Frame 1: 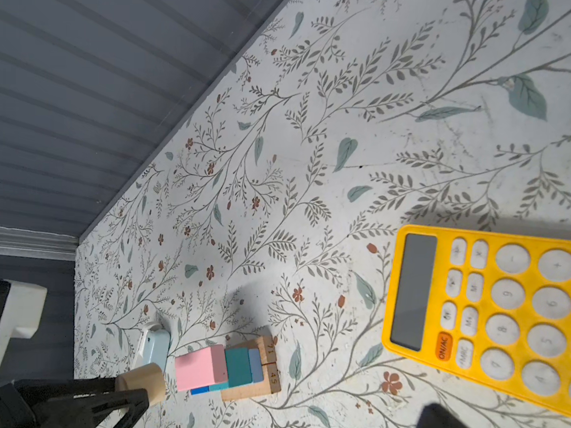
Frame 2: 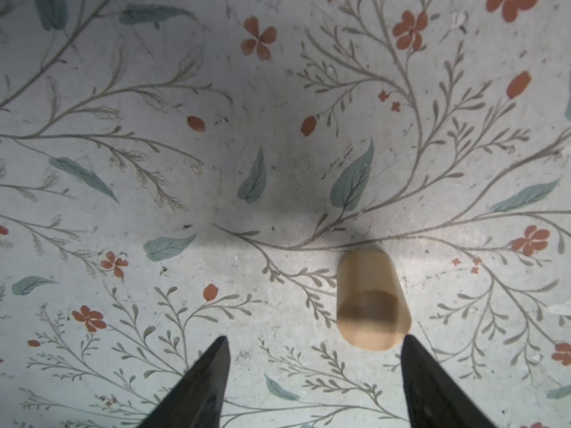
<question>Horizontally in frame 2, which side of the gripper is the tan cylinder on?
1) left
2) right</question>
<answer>2</answer>
